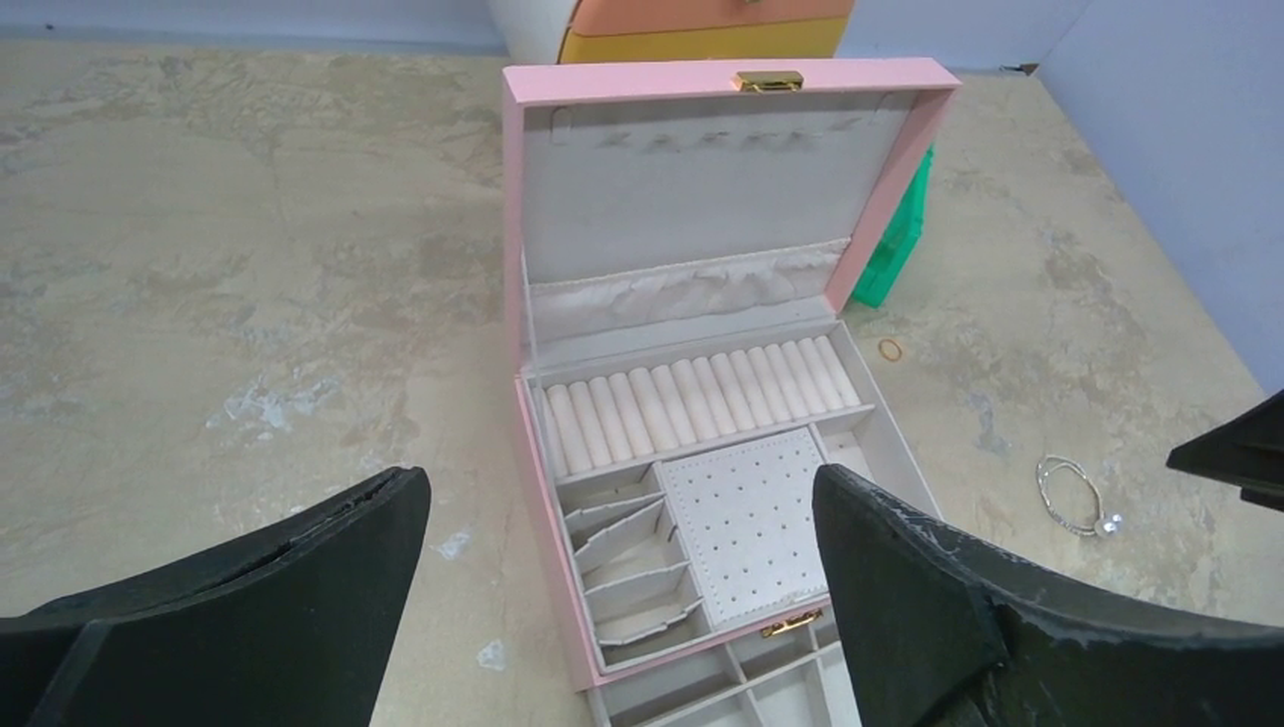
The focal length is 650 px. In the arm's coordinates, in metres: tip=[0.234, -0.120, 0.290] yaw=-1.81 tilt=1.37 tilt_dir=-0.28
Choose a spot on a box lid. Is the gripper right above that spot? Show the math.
Box lid: pixel (706, 174)
Spot straight below the gripper: (530, 646)
Error right in the picture ~ 0.056 m
Error up in the picture ~ 0.203 m
Picture right, in the arm's axes = (cos(yaw), sin(yaw)) = (cos(-1.81), sin(-1.81)) = (-0.237, -0.972)
Picture up, in the arm's axes = (-sin(yaw), cos(yaw)) = (0.972, -0.237)
Move = error right * picture right + error up * picture up = 0.056 * (-0.237, -0.972) + 0.203 * (0.972, -0.237) = (0.184, -0.103) m
Goal = tip + move = (0.234, -0.120) + (0.184, -0.103) = (0.418, -0.223) m
Length of the move = sqrt(0.184**2 + (-0.103)**2) = 0.211 m
Lined up (within 0.02 m)? 0.211 >= 0.02, so no
